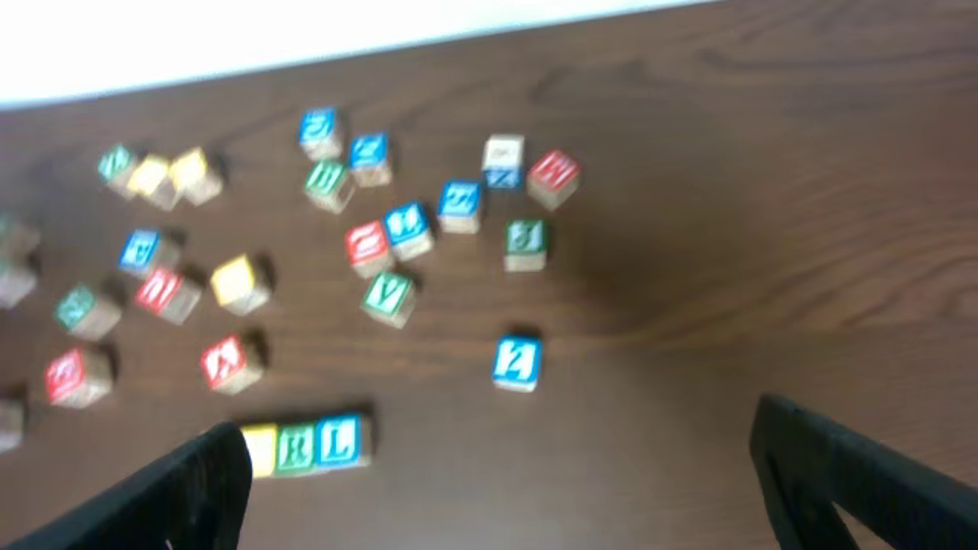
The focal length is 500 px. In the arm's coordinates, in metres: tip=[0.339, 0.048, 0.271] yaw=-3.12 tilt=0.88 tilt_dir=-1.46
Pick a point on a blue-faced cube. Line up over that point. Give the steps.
Blue-faced cube: pixel (405, 222)
Going straight down, the gripper lands at: (526, 495)
Error right in the image ≈ -0.093 m
Error up in the image ≈ 0.203 m
Image right, in the arm's axes = (cos(yaw), sin(yaw)) = (cos(-3.12), sin(-3.12)) = (-1.000, -0.022)
Image up, in the arm's axes = (-sin(yaw), cos(yaw)) = (0.022, -1.000)
Move = error right × image right + error up × image up = -0.093 × (-1.000, -0.022) + 0.203 × (0.022, -1.000) = (0.097, -0.201) m
New position = tip + move = (0.339, 0.048) + (0.097, -0.201) = (0.436, -0.153) m
Length of the move = √(0.097² + (-0.201)²) = 0.223 m
Lined up before the move (within 0.02 m)? 0.223 ≥ 0.02, so no
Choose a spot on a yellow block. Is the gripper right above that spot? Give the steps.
Yellow block: pixel (260, 434)
Going straight down, the gripper lands at: (526, 495)
Error right in the image ≈ -0.188 m
Error up in the image ≈ 0.037 m
Image right, in the arm's axes = (cos(yaw), sin(yaw)) = (cos(-3.12), sin(-3.12)) = (-1.000, -0.022)
Image up, in the arm's axes = (-sin(yaw), cos(yaw)) = (0.022, -1.000)
Move = error right × image right + error up × image up = -0.188 × (-1.000, -0.022) + 0.037 × (0.022, -1.000) = (0.189, -0.033) m
New position = tip + move = (0.339, 0.048) + (0.189, -0.033) = (0.528, 0.015) m
Length of the move = √(0.189² + (-0.033)²) = 0.192 m
Lined up (within 0.02 m)? 0.192 ≥ 0.02, so no
